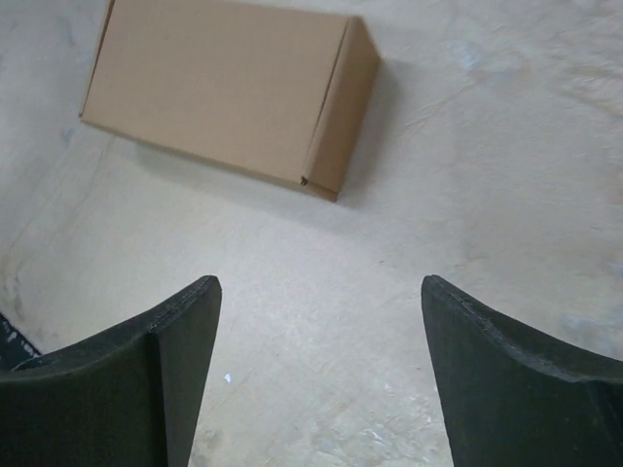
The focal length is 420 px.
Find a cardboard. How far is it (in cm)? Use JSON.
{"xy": [232, 82], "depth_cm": 24.4}
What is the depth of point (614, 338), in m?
0.217
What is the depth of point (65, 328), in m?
0.360
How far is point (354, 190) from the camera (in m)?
0.269
